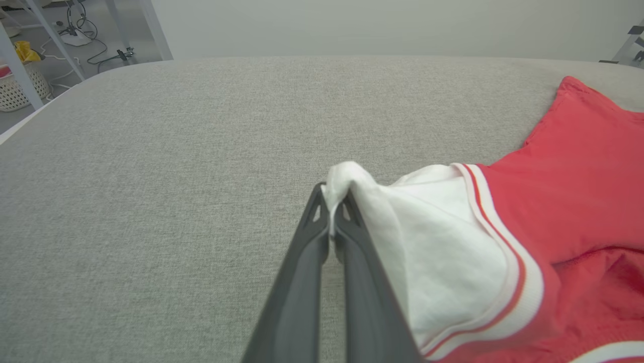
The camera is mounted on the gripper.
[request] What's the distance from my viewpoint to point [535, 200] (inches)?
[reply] 7 in
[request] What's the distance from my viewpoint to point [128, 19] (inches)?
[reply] 66 in
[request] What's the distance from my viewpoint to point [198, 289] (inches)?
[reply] 6 in
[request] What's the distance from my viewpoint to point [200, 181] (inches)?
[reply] 8 in
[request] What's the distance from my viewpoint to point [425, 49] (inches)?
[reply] 23 in
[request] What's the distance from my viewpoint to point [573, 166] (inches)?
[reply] 8 in
